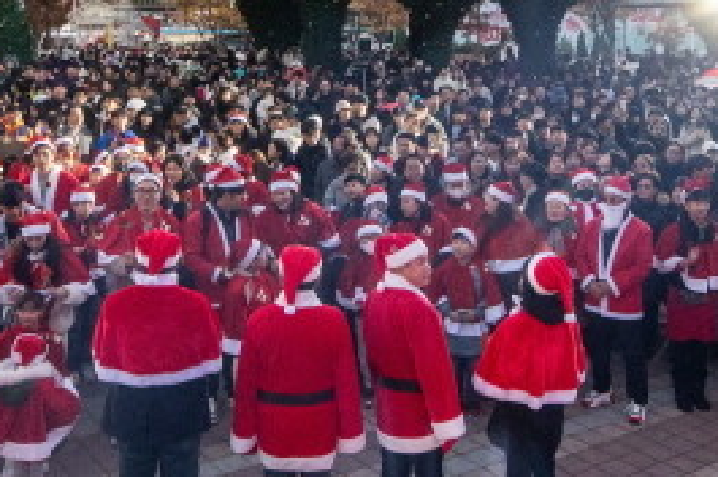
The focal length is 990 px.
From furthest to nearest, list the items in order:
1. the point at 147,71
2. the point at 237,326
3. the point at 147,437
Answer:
the point at 147,71
the point at 237,326
the point at 147,437

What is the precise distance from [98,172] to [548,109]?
1211cm

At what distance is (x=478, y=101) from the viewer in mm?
20330

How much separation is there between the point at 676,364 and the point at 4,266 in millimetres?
5683

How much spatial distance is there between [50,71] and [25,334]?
2029cm

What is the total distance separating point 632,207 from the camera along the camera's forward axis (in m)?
9.53

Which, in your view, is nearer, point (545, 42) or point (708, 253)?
point (708, 253)

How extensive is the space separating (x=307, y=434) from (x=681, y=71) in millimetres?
29317

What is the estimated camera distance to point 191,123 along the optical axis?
16.0 metres

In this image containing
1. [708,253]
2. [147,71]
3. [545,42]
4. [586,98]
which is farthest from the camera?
[545,42]

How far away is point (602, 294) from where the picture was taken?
8.43m

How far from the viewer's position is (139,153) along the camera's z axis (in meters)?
10.7

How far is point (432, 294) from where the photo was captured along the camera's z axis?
26.9 ft

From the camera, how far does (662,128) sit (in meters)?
15.2

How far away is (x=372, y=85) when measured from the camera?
3007 centimetres

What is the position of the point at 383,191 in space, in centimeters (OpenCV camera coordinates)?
(21, -45, 943)

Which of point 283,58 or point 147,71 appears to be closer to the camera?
point 147,71

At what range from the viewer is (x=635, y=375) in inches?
337

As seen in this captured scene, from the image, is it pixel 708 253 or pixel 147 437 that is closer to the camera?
pixel 147 437

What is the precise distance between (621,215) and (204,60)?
29.5 m

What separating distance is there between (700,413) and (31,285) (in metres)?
5.64

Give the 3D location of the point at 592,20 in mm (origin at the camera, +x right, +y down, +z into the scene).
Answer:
(12880, -12336, 57881)

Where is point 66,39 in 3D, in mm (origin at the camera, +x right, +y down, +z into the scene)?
(-22156, -15137, 72429)
